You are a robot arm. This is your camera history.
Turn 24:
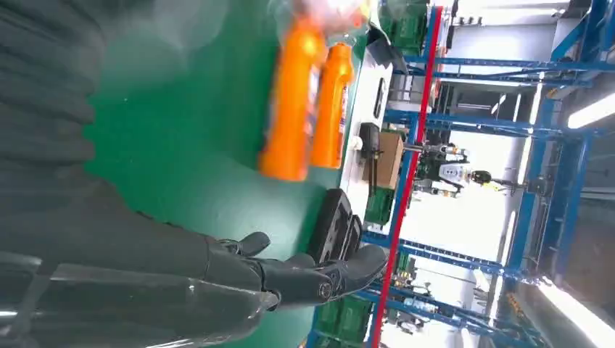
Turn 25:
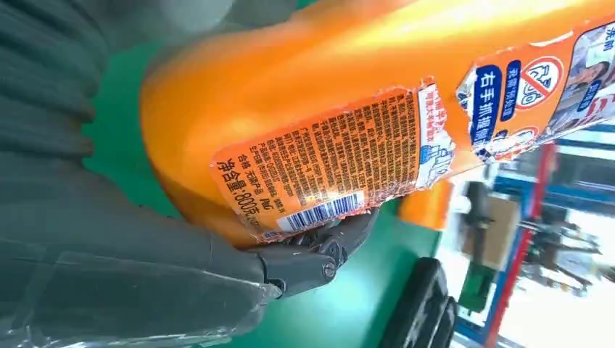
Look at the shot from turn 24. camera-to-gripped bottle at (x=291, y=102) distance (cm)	49.1
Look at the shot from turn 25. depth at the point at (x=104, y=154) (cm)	17.6
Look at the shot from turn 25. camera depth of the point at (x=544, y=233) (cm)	311.0
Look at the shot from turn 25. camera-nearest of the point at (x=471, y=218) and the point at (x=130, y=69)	point at (x=130, y=69)
